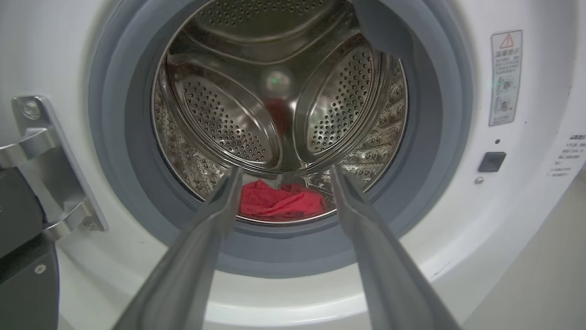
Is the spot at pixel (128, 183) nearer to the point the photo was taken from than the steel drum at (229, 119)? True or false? True
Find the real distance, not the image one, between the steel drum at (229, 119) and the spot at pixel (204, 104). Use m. Around 0.069 m
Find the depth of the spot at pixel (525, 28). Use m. Around 0.160 m
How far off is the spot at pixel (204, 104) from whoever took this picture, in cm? Around 56.7 cm
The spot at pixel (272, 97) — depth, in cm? Around 55.3 cm
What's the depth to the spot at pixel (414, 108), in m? Around 0.249 m
